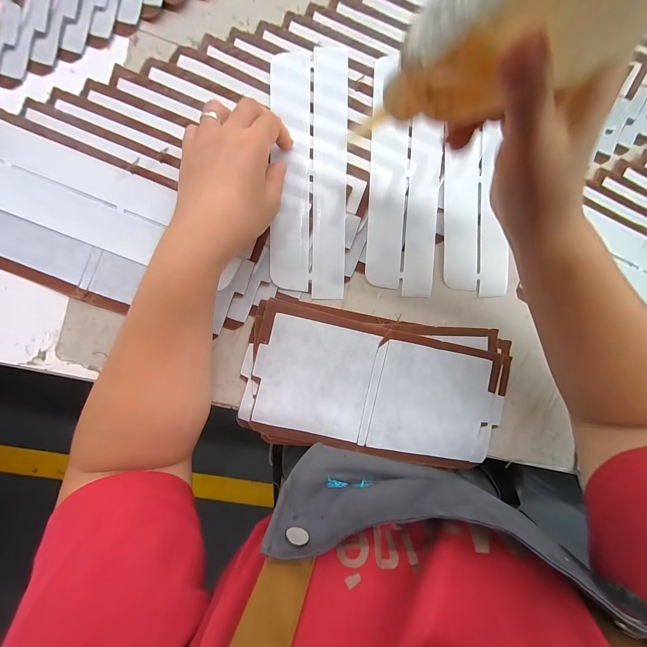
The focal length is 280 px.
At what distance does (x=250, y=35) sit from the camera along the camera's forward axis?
249 mm

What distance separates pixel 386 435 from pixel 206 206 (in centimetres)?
24.6

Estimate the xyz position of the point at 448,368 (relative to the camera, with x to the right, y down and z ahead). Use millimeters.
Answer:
(126, 46, 280)

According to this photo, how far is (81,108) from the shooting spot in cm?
23.5

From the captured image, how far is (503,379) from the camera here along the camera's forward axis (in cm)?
29.1

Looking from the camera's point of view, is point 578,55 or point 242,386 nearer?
point 578,55

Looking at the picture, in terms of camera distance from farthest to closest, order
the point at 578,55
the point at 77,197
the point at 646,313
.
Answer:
the point at 77,197 → the point at 646,313 → the point at 578,55

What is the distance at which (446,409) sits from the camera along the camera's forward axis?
0.277 m

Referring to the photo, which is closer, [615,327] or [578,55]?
[578,55]

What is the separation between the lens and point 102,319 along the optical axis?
0.243 meters

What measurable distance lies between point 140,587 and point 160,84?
364 millimetres

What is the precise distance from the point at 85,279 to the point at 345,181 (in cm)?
24.5

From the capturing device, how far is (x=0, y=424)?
118.8 centimetres

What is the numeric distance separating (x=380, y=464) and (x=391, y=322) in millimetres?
133

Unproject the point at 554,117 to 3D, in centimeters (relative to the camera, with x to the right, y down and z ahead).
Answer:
(11.0, -9.8, 13.2)

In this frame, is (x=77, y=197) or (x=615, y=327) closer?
(x=615, y=327)

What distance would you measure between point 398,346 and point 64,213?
31.3 cm

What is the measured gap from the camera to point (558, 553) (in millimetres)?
161

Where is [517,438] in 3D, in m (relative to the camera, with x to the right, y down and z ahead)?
(0.208, 0.124, 0.297)

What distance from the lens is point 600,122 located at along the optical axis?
14.2 cm

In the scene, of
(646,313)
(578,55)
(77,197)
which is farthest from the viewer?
(77,197)

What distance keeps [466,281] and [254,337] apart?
220 mm

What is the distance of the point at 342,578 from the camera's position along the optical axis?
0.158 meters
